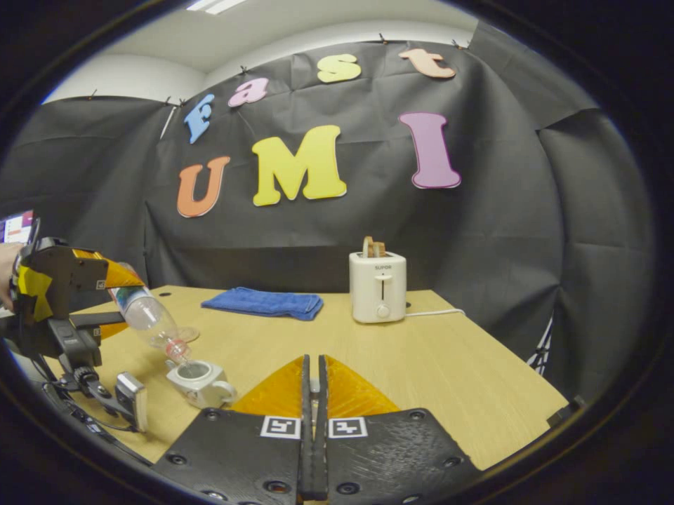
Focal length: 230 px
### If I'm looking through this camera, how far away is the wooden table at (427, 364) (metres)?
0.29 m

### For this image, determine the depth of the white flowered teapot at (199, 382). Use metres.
0.16 m

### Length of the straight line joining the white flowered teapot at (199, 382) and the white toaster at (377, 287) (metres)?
0.39 m

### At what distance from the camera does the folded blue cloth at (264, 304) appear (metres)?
0.60 m

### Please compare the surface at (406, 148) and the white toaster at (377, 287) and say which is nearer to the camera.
The white toaster at (377, 287)

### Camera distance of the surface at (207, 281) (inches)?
34 in

